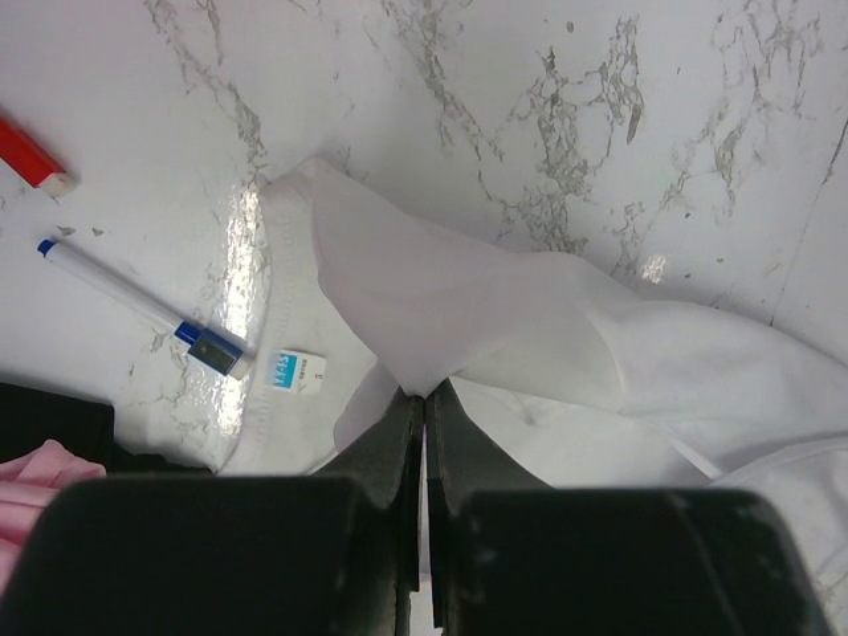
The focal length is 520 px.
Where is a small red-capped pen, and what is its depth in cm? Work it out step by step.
Pixel: (21, 153)
Endpoints: (18, 172), (40, 148)
Apparent span = √((40 - 18)² + (172 - 148)²) = 33 px
Actual span ≈ 1.4 cm
Distance from the camera = focal length · actual span / apparent span = 520 · 1.4 / 33 = 22.1 cm
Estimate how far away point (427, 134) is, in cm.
26.3
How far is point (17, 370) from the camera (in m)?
0.261
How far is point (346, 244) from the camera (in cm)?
25.4
